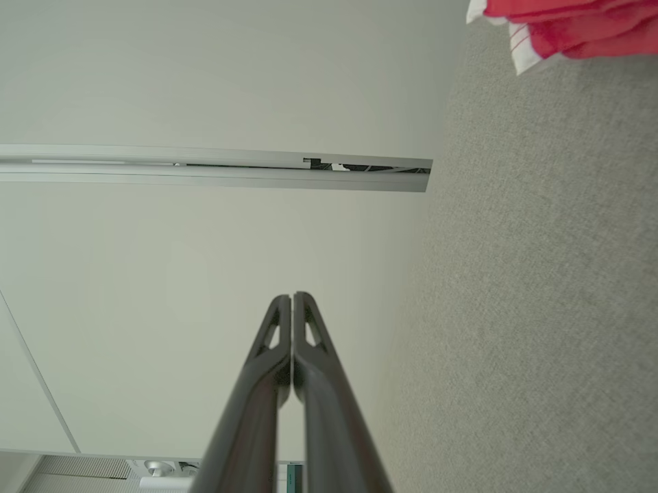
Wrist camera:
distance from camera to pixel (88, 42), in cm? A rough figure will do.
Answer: 47
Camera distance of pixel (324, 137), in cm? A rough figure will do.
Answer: 56
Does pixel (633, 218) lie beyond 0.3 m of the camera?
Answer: No.
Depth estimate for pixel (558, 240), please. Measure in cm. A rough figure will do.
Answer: 19
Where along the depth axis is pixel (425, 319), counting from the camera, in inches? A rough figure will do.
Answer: 14
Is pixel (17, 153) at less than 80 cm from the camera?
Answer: Yes.
